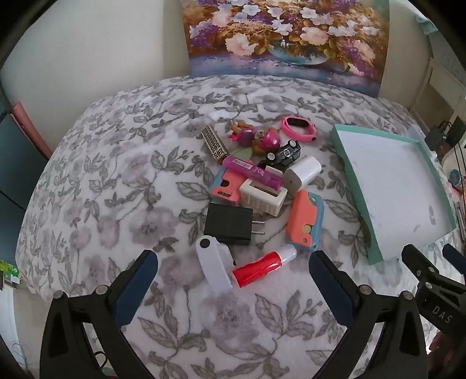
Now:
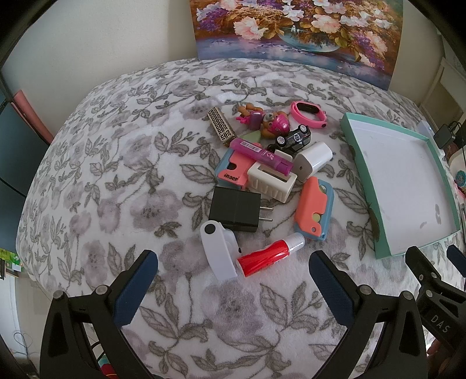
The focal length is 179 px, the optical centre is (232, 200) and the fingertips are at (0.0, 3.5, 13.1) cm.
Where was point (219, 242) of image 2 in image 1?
[214, 256]
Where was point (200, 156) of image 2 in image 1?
[195, 174]
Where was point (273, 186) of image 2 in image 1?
[264, 201]
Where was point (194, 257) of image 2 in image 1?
[191, 271]
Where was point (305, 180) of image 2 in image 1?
[295, 193]
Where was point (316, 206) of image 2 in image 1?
[306, 218]
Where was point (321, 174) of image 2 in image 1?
[312, 186]
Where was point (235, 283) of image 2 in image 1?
[230, 294]
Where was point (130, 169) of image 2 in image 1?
[128, 187]
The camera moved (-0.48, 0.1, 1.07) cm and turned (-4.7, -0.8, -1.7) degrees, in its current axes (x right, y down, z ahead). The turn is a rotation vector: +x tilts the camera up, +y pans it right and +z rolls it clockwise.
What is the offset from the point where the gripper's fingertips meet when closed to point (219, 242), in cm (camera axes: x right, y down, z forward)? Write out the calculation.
Match in image 1: (214, 256)
Lens distortion: small
Without the rotation = (214, 256) rotated by (4.7, 0.8, 1.7) degrees = (215, 240)
Shift in x = 215 - 219 = -4 px, too small to triangulate
Depth by eye ≈ 14.6 cm
Right of the camera = (x - centre x) · depth / focal length = (219 - 232) · 14.6 / 179 = -1.1 cm
Down from the camera = (y - centre y) · depth / focal length = (242 - 200) · 14.6 / 179 = 3.4 cm
Offset = (right, down, depth) - fingertips = (-1.1, 3.4, 14.6) - (0.0, 3.5, 13.1) = (-1.1, -0.1, 1.5) cm
Between the fingers? maybe
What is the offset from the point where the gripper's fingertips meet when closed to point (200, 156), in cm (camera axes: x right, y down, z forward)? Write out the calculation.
Match in image 1: (195, 174)
Lens distortion: small
Without the rotation = (195, 174) rotated by (4.7, 0.8, 1.7) degrees = (198, 158)
Shift in x = 198 - 200 = -2 px, too small to triangulate
Depth by eye ≈ 24.6 cm
Right of the camera ≈ -4.5 cm
Down from the camera ≈ -6.2 cm
Offset = (right, down, depth) - fingertips = (-4.5, -6.2, 24.6) - (0.0, 3.5, 13.1) = (-4.5, -9.7, 11.5) cm
Between the fingers? no
